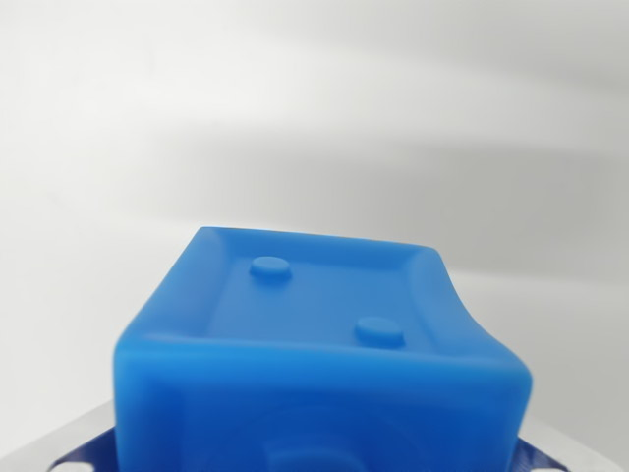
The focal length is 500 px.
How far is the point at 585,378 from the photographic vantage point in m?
0.25

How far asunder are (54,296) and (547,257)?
235mm

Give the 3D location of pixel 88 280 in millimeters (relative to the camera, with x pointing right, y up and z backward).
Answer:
(-111, -21, -238)

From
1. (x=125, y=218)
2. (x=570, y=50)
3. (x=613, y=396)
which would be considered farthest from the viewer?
(x=613, y=396)

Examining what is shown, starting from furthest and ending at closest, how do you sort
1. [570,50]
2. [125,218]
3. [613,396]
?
[613,396]
[125,218]
[570,50]

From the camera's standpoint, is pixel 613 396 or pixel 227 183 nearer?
pixel 227 183

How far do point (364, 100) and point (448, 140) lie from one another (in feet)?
0.13

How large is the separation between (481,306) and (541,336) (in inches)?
1.35

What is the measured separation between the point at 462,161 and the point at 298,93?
3.07 inches

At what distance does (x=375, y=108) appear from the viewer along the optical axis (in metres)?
0.21

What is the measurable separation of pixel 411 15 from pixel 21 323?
0.23 meters

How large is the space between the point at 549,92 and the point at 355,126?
0.273 feet

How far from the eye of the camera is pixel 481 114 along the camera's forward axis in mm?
215

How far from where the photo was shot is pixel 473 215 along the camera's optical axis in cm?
22.8

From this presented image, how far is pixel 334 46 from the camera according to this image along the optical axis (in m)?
0.21

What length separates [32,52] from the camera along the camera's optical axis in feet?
0.69

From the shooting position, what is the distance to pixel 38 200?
0.23 meters

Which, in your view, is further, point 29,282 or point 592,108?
point 29,282

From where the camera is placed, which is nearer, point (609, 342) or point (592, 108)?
point (592, 108)

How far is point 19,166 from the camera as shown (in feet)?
0.73

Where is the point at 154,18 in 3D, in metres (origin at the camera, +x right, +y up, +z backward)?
(-0.068, 0.090, -0.205)

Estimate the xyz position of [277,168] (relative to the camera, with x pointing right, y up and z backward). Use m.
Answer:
(-0.020, 0.031, -0.222)

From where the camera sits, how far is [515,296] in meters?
0.24
